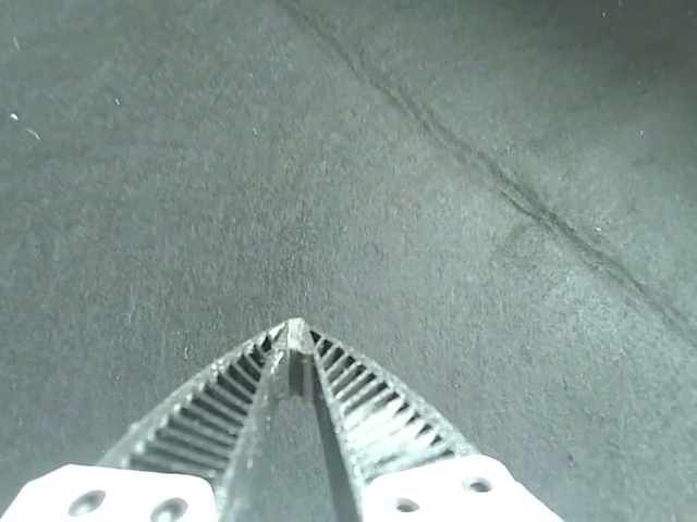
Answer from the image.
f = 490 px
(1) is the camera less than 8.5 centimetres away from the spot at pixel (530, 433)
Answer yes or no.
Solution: No
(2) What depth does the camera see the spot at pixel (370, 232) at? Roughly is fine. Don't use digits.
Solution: Twenty-two centimetres
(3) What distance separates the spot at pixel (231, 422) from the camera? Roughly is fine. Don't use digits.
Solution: Nine centimetres
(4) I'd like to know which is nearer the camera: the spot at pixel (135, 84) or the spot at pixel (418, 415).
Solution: The spot at pixel (418, 415)
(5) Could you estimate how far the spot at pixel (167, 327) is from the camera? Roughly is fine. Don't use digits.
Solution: Twenty centimetres
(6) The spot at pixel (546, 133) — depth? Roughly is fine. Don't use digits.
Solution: Twenty-five centimetres
